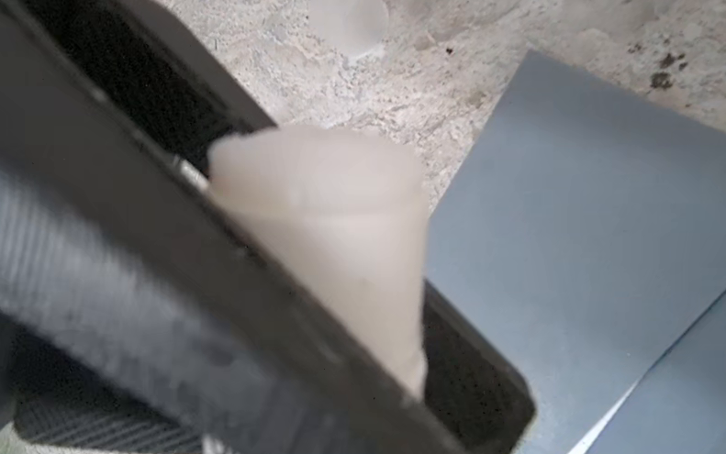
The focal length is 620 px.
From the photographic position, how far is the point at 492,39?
0.245 metres

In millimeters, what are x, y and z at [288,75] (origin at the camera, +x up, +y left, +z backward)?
(66, 38, -298)

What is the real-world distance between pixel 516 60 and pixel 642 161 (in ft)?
0.190

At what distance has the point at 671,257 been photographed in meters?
0.198

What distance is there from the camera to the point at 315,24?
0.295 metres

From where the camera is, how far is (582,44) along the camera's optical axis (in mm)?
227

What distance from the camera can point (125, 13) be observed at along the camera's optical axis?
82 millimetres

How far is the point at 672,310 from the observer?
0.195m

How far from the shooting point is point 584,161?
21.7 cm

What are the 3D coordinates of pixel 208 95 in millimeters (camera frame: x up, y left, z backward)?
(16, 22, -83)

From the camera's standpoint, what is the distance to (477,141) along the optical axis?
239 mm

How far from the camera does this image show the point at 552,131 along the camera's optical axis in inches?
8.85

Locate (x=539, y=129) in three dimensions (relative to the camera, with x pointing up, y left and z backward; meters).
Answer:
(0.030, -0.059, -0.227)
